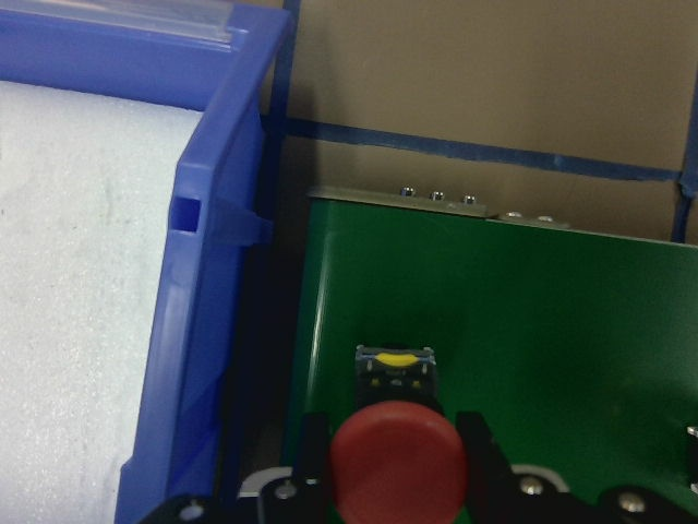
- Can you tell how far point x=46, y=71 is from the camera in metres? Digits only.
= 0.253
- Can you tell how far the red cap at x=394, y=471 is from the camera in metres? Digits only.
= 0.142
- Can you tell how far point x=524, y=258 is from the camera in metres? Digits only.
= 0.220
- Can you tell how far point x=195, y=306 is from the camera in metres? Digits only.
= 0.160
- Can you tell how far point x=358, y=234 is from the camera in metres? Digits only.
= 0.221
